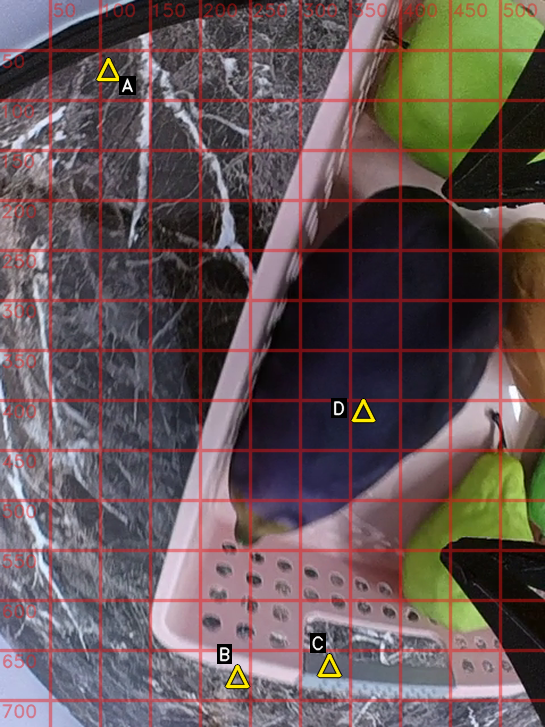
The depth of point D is 114 mm.
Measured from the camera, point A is 146 mm away.
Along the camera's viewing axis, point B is 246 mm out.
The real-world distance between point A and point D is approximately 204 mm.
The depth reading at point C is 133 mm.
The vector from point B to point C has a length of 172 mm.
